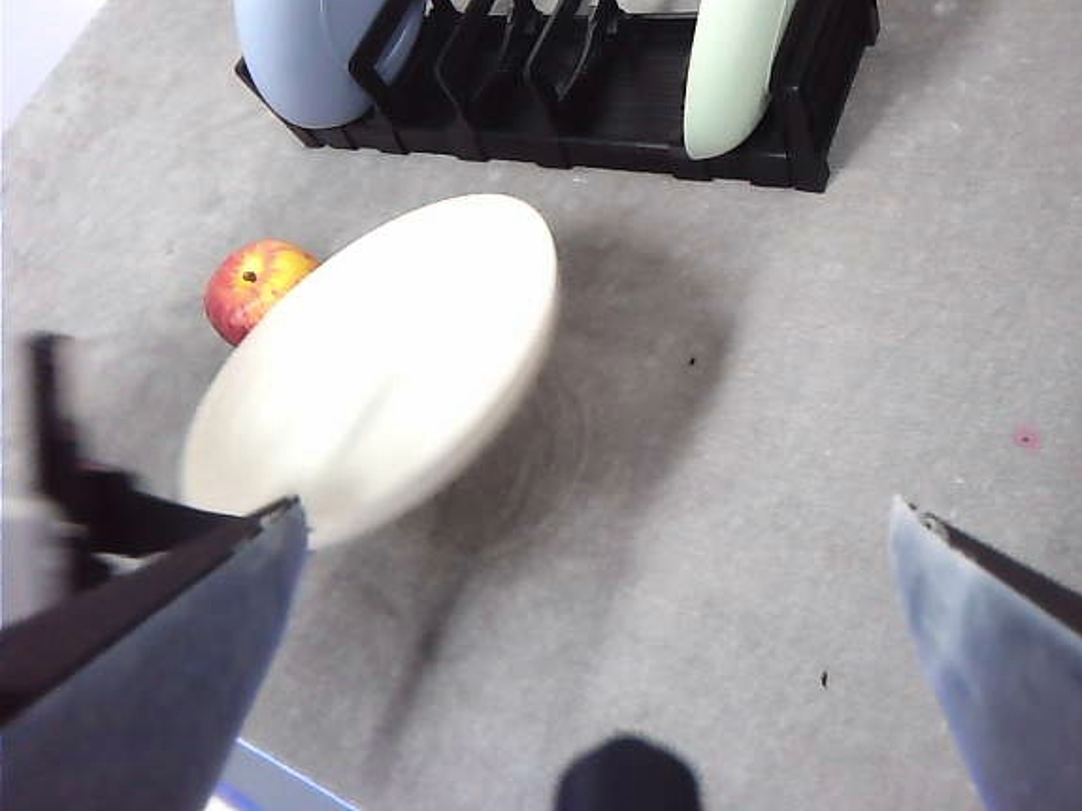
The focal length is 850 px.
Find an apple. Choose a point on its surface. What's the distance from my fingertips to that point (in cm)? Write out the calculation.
Where the fingertips would meet: pixel (617, 519), depth ≈ 13.4 cm
Apple: pixel (266, 268), depth ≈ 49.4 cm
Ahead = object depth - fingertip depth = 49.4 - 13.4 = 36.0 cm
Right of the fingertips ≈ -20.3 cm
Down from the fingertips ≈ -7.6 cm
Total distance = √(ahead² + right² + down²) = √(36.0² + (-20.3)² + (-7.6)²) = 42.0 cm
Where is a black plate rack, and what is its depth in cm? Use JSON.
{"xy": [562, 89], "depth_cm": 53.1}
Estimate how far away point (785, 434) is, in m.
0.41
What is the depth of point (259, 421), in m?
0.42
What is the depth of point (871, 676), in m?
0.35
